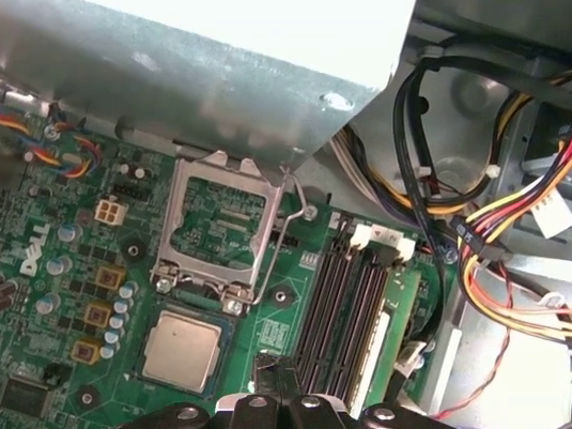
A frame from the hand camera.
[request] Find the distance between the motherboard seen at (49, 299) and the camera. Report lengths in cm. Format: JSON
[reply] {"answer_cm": 20.2}
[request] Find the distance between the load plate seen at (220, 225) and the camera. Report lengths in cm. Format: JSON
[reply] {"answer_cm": 21.0}
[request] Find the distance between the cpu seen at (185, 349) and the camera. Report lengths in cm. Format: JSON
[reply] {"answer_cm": 20.1}
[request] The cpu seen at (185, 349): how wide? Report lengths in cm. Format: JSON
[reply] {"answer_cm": 3.4}
